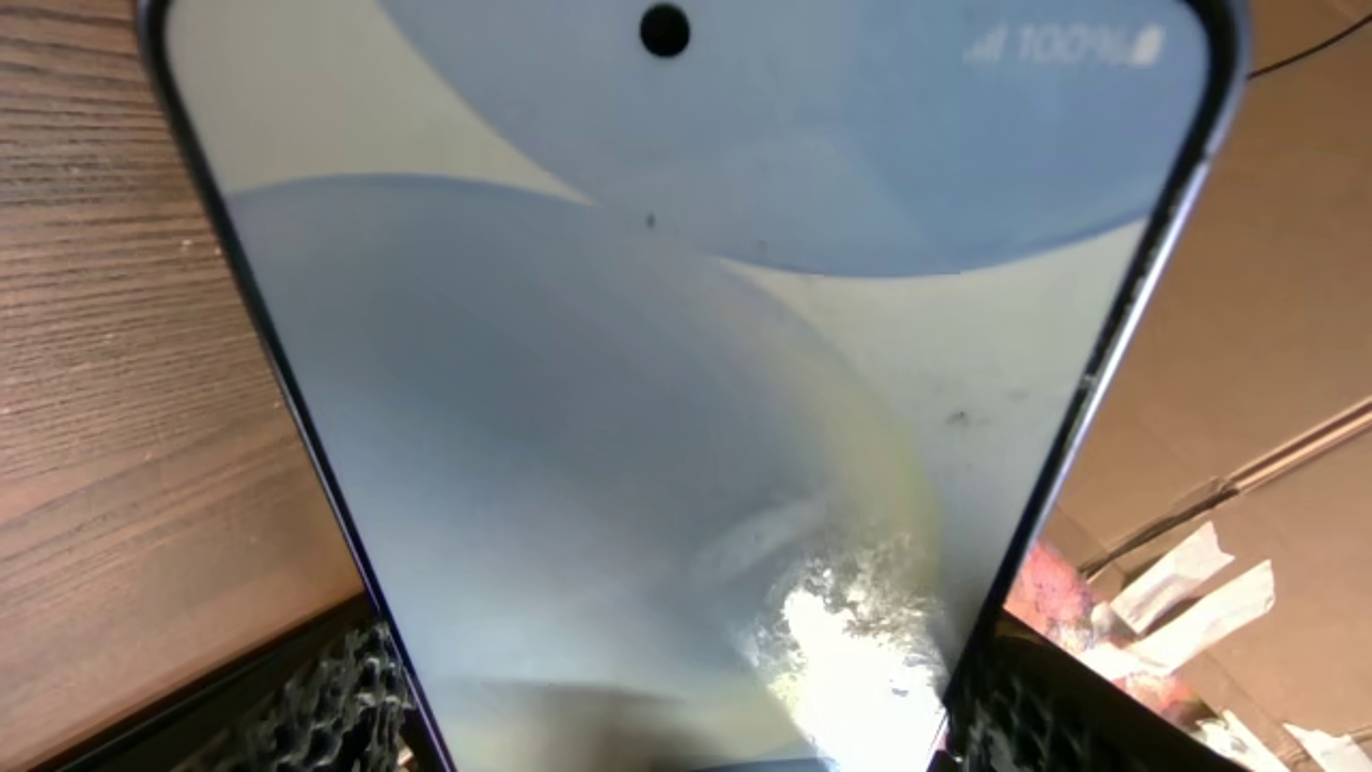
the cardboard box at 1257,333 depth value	76 cm
